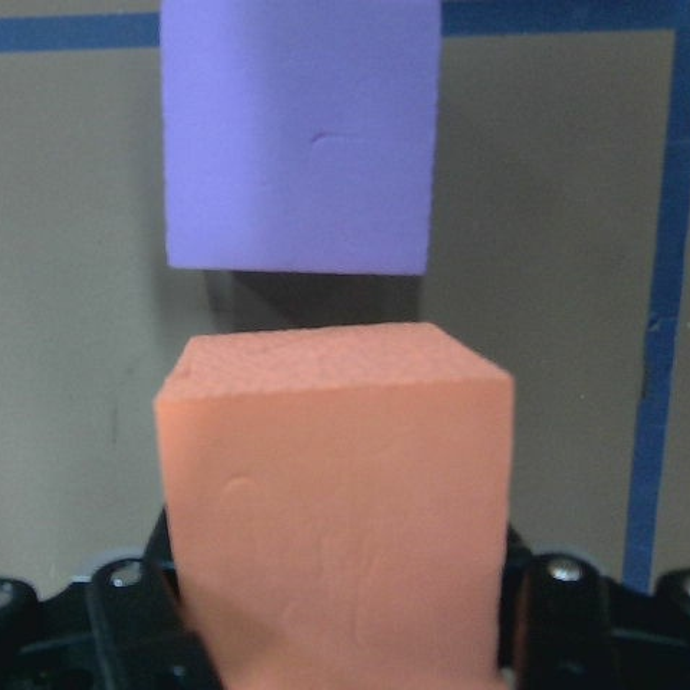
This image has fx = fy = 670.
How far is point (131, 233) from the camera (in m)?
0.215
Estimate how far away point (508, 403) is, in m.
0.112
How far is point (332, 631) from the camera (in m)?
0.120
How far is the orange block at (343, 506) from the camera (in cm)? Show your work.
Physical size ≈ 5.8 cm
Opposite edges: (168, 506), (506, 506)
Size in the image = 506 - 168 = 338 px
Depth = focal length · physical size / size in the image = 670 · 5.8 / 338 = 11.5 cm
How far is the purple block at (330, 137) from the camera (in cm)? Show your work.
Physical size ≈ 5.8 cm
Opposite edges: (166, 137), (433, 137)
Size in the image = 433 - 166 = 267 px
Depth = focal length · physical size / size in the image = 670 · 5.8 / 267 = 14.6 cm
